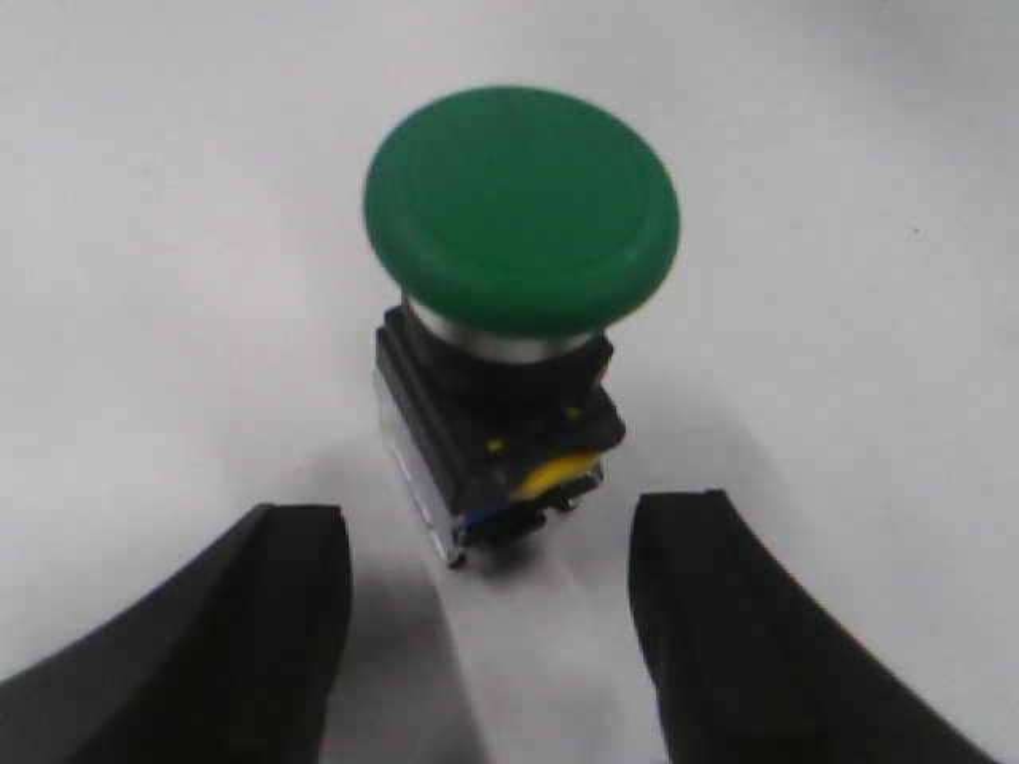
1. Could you tell me the width of the green button (mm)? Use a full sentence.
The green button is approximately 37 mm in width.
2. How far into the scene is the green button, counting from the camera (mm)? Use a full sentence.
The green button has a depth from the camera of 91 mm.
